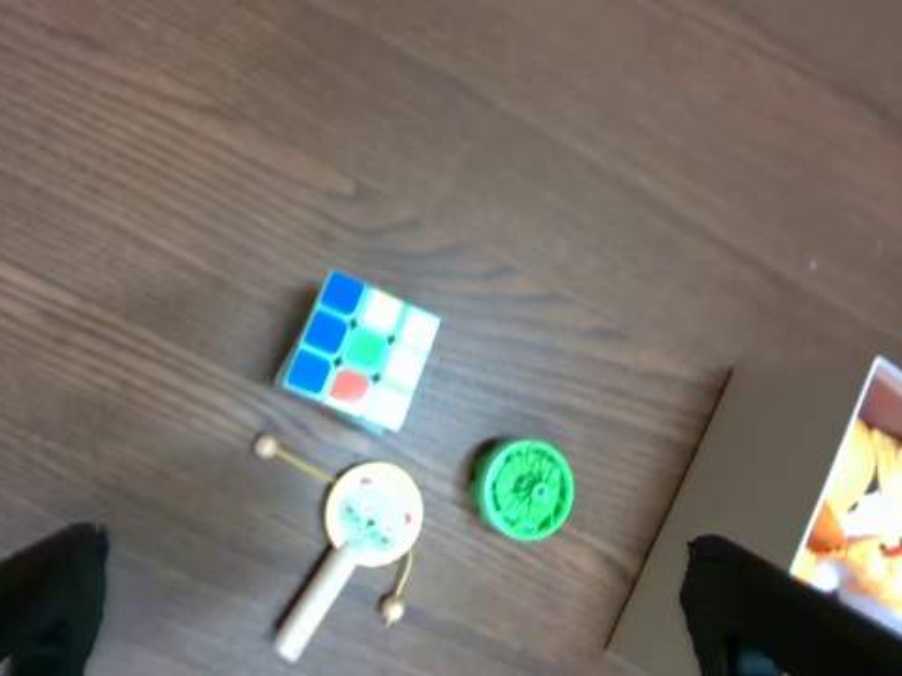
(1) The green round disc is fixed in place; which horizontal direction should the coloured puzzle cube at (361, 350) be shifted to reach it?
Solution: Right.
(2) Robot gripper fingers open to 30 millimeters: is the green round disc narrow enough to fit between them?
Solution: No.
(3) Is the measured width of the coloured puzzle cube at (361, 350) above 30 millimeters?
Solution: Yes.
(4) If the robot picked up the green round disc and carried it over to the coloured puzzle cube at (361, 350), would it move up or down in the image?
Solution: Up.
